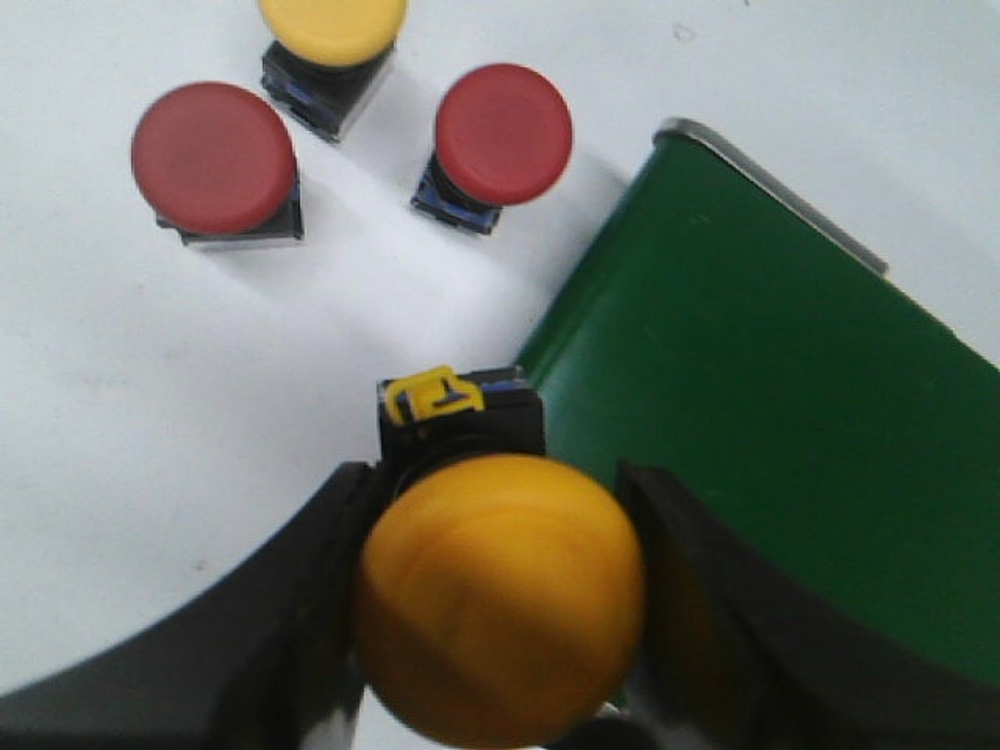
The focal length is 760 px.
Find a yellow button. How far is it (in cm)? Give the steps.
Position in the image: (332, 32)
Opposite edges: (274, 33), (397, 33)
Size in pixels = 397 - 274 = 123 px
True size ≈ 3.1 cm
Distance = focal length · true size / size in pixels = 760 · 3.1 / 123 = 19.2 cm
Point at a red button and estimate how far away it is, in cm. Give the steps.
Position in the image: (213, 157)
Opposite edges: (214, 83), (214, 233)
Size in pixels = 233 - 83 = 150 px
True size ≈ 3.7 cm
Distance = focal length · true size / size in pixels = 760 · 3.7 / 150 = 18.7 cm
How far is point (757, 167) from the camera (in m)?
0.23
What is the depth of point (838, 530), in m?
0.23
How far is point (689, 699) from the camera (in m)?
0.09
